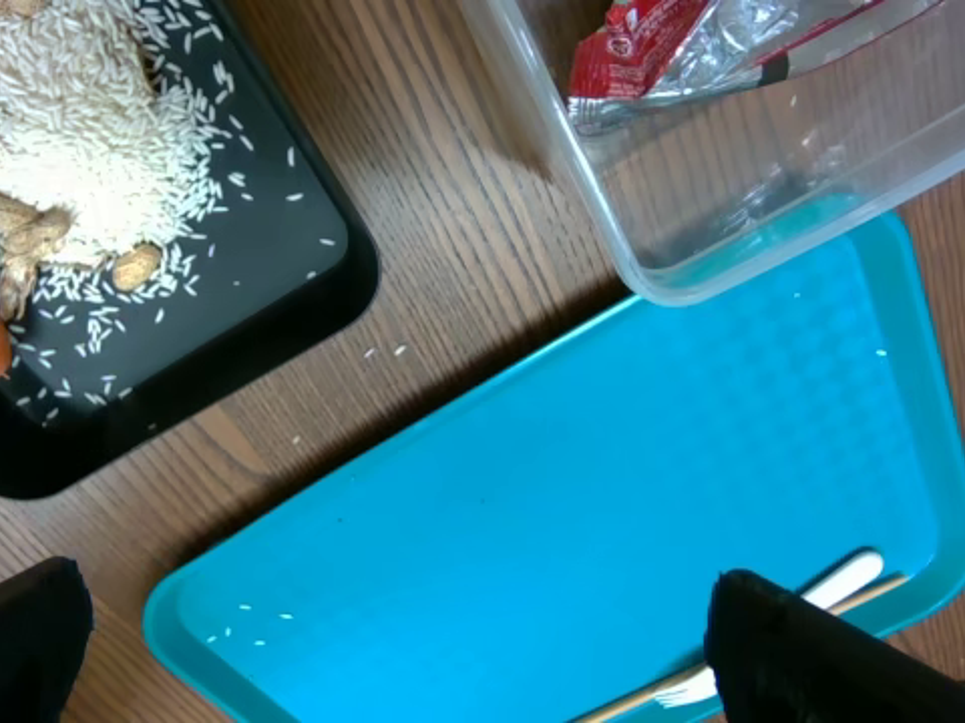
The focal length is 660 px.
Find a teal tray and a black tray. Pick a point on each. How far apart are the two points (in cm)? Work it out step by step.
Teal tray: pixel (471, 583), depth ≈ 36.4 cm
Black tray: pixel (284, 288), depth ≈ 27.6 cm
Difference across the image ≈ 17.8 cm
Depth difference = 36.4 − 27.6 = 8.8 cm
Straight-line distance = √(difference across the image² + depth difference²) = √(17.8² + 8.8²) = 19.9 cm
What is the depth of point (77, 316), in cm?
27.0
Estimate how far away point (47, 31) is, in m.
0.22
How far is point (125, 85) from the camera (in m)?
0.23
